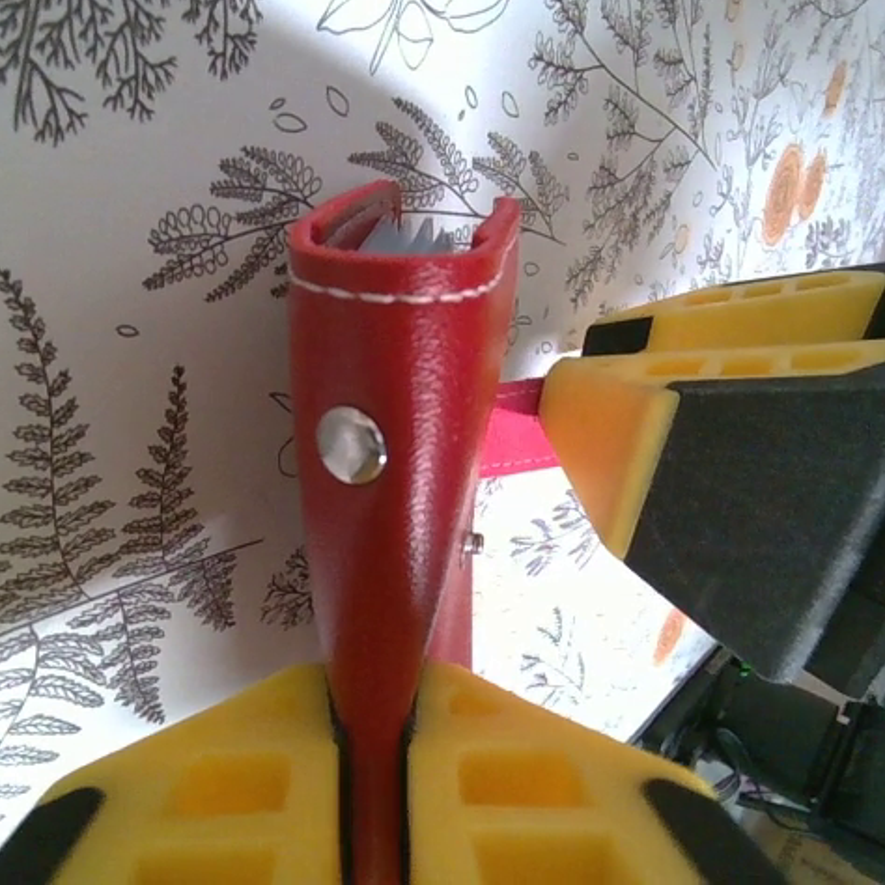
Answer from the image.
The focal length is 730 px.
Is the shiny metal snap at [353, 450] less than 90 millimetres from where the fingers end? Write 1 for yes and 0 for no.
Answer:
1
